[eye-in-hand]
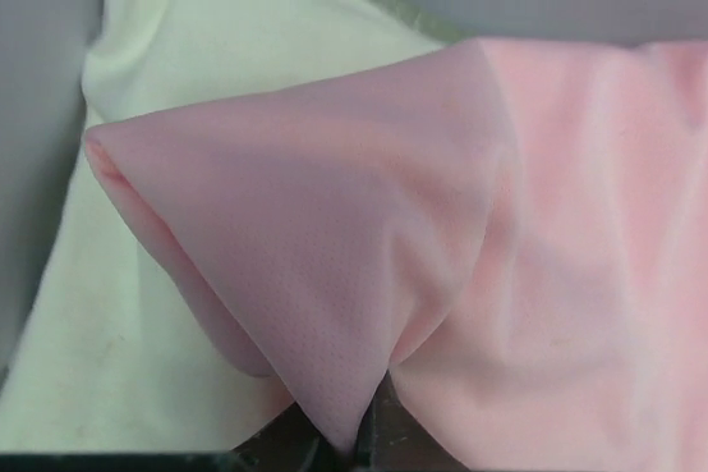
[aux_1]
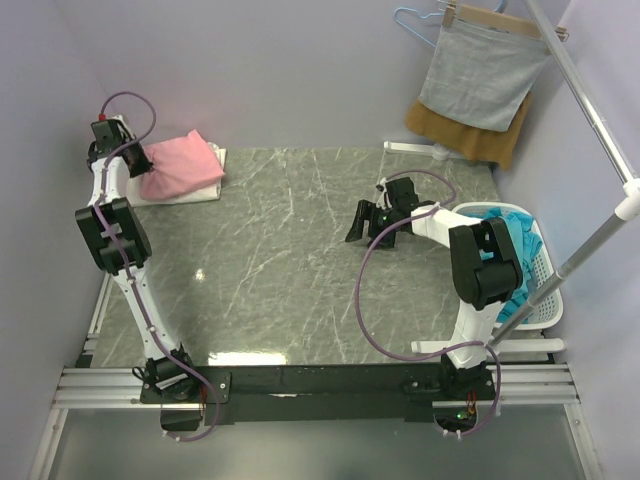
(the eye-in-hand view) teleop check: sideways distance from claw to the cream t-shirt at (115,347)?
Compared with the fingertips, the cream t-shirt at (115,347) sits off to the side by 0.091 meters to the left.
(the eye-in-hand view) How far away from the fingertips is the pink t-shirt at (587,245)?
Distance from the claw tips to the pink t-shirt at (587,245) is estimated at 0.103 meters.
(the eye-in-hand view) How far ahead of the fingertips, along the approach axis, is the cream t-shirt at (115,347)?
In the gripper's forward direction, the gap from the tips to the cream t-shirt at (115,347) measures 0.022 meters.
